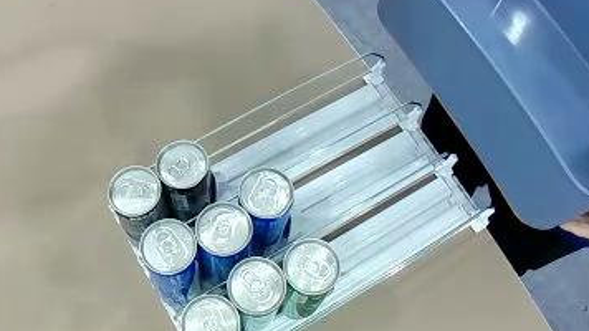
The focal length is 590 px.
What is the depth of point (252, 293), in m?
0.514
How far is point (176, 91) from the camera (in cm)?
73.6
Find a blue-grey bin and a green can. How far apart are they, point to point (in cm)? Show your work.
Blue-grey bin: pixel (551, 76), depth ≈ 51.1 cm
Green can: pixel (313, 267), depth ≈ 52.3 cm
Difference across the image ≈ 29.5 cm
Depth difference = 52.3 - 51.1 = 1.2 cm
Total distance = √(difference across the image² + depth difference²) = √(29.5² + 1.2²) = 29.5 cm
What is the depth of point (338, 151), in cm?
71.1
